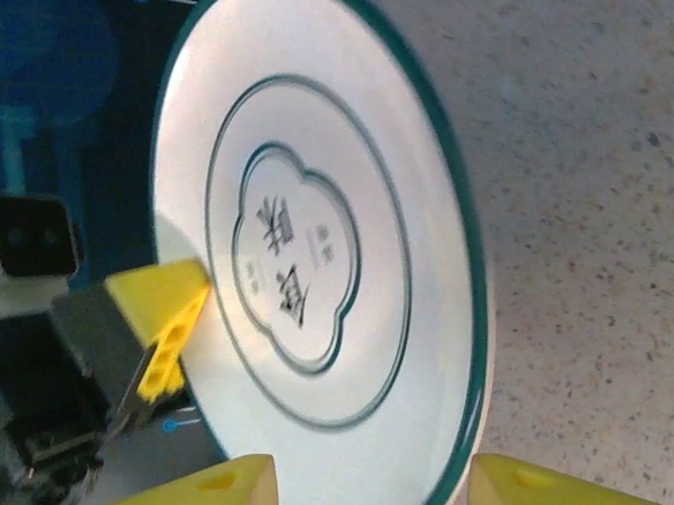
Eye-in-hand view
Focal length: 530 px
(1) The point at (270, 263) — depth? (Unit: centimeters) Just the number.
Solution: 18.9
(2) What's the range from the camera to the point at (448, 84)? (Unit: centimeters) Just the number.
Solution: 25.6
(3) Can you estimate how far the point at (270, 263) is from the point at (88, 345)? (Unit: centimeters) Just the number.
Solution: 9.5
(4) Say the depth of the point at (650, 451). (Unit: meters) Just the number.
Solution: 0.162
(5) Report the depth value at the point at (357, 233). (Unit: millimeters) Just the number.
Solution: 147
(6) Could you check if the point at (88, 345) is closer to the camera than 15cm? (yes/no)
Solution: no
